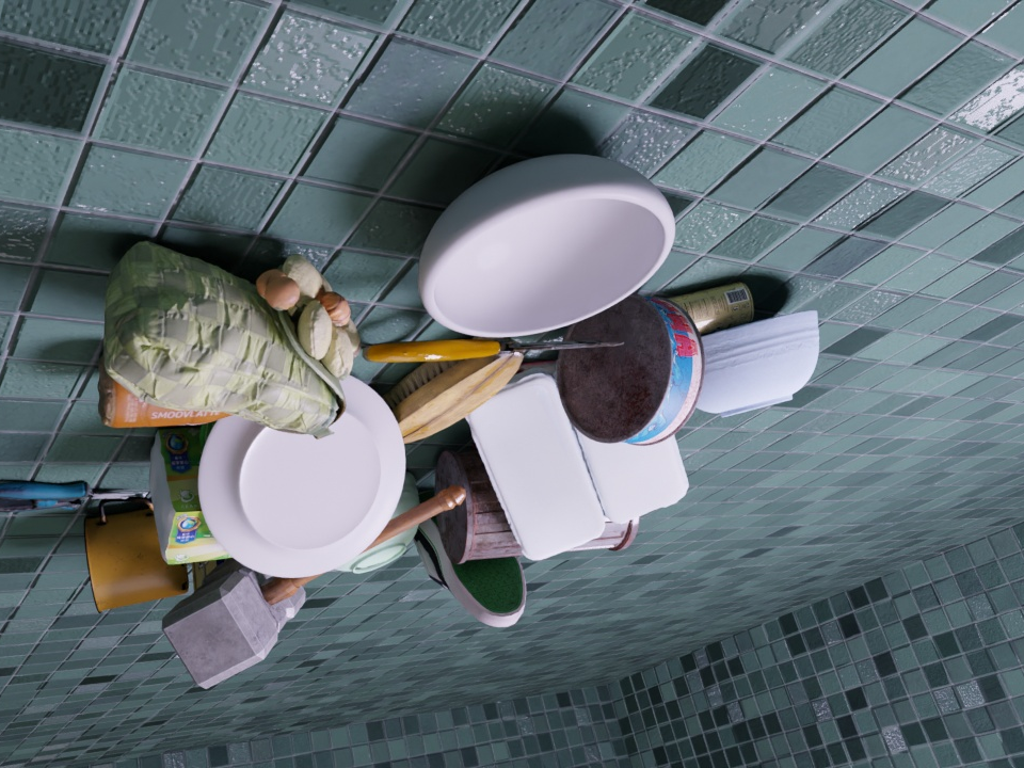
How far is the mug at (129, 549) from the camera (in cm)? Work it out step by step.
Endpoints: (122, 502), (145, 602)
Actual size ≈ 10.8 cm
Apparent size = √((145 − 122)² + (602 − 502)²) = 103 px
Focal length ≈ 980 px
Depth = focal length × actual size / apparent size = 980 × 10.8 / 103 = 102.8 cm
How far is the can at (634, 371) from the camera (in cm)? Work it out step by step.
Endpoints: (632, 294), (632, 444)
Actual size ≈ 12.8 cm
Apparent size = 444 − 294 = 150 px
Depth = focal length × actual size / apparent size = 980 × 12.8 / 150 = 83.6 cm
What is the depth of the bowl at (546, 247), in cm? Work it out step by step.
Endpoints: (418, 291), (666, 198)
Actual size ≈ 18.2 cm
Apparent size = √((666 − 418)² + (291 − 198)²) = 265 px
Depth = focal length × actual size / apparent size = 980 × 18.2 / 265 = 67.3 cm
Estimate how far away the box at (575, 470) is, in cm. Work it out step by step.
Endpoints: (505, 519), (676, 440)
Actual size ≈ 18.4 cm
Apparent size = √((676 − 505)² + (519 − 440)²) = 188 px
Depth = focal length × actual size / apparent size = 980 × 18.4 / 188 = 95.9 cm
